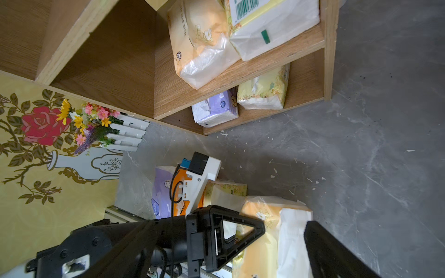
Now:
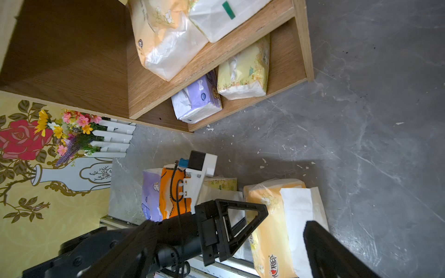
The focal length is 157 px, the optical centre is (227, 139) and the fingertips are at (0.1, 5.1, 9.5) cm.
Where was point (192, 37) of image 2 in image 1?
[227, 55]
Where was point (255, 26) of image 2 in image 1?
[286, 52]
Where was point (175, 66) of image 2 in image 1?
[206, 77]
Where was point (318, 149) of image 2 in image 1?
[329, 166]
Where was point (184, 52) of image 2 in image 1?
[217, 67]
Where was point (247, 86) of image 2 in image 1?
[266, 99]
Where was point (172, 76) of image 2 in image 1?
[200, 86]
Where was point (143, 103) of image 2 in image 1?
[169, 106]
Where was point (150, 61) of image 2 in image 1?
[186, 72]
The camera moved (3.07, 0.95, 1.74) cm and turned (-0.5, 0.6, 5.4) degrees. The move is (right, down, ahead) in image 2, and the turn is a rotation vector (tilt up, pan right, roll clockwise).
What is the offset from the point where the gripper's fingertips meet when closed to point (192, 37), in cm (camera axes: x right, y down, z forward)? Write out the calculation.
Match in image 1: (227, 55)
Lens distortion: small
Corrected for the turn = (227, 55) rotated by (0.5, -0.6, -5.4) degrees = (217, 54)
Parallax in x = 217 - 192 = 25 px
Pixels from centre = 217 - 227 = -10 px
Depth = (focal length * move right - pixels from centre * move ahead) / parallax = (157 * 3.07 - (-10) * 1.74) / 25 = (481.99 - (-17.4)) / 25 = 499.39 / 25 = 20.0 cm
Right of the camera ~ -4.5 cm
Down from the camera ~ -12.2 cm
Offset = (right, down, depth) - fingertips = (-4.5, -12.2, 20.0) - (0.1, 5.1, 9.5) = (-4.6, -17.3, 10.5) cm
Would closing now pinch that exact spot? no
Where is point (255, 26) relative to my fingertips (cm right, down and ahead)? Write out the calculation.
Match in image 1: (286, 52)
Lens distortion: small
Corrected for the turn = (286, 52) rotated by (0.5, -0.6, -5.4) degrees = (276, 45)
Parallax in x = 276 - 255 = 21 px
Pixels from centre = 276 - 227 = 49 px
Depth = (focal length * move right - pixels from centre * move ahead) / parallax = (157 * 3.07 - 49 * 1.74) / 21 = (481.99 - 85.26) / 21 = 396.73 / 21 = 18.9 cm
Right of the camera ~ 3.4 cm
Down from the camera ~ -12.8 cm
Offset = (right, down, depth) - fingertips = (3.4, -12.8, 18.9) - (0.1, 5.1, 9.5) = (3.3, -17.9, 9.4) cm
Would closing now pinch that exact spot? no
